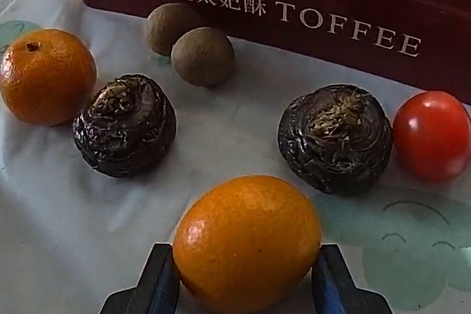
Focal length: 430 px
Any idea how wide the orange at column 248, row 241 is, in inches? Looks like 1.5 inches.
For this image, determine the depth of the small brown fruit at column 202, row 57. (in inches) It's about 6.3 inches away.
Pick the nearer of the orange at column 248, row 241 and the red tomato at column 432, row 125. It's the orange.
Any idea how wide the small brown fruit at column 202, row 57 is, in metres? 0.024 metres
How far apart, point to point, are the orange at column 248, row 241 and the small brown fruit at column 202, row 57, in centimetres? About 8.2 centimetres apart.
